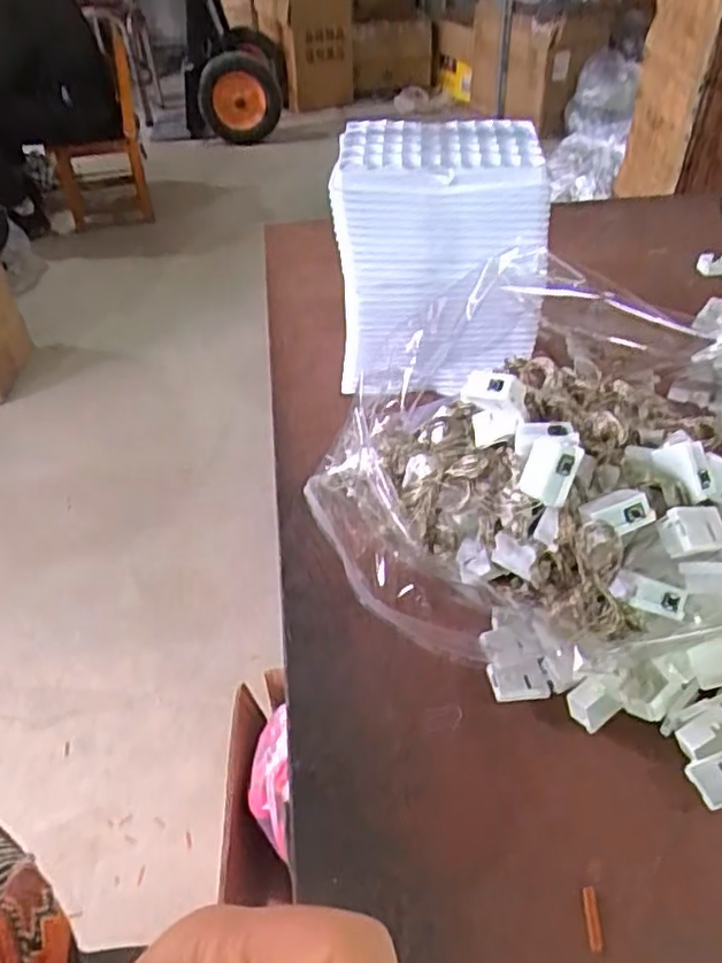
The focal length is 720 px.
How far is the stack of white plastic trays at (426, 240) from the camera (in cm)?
47.8
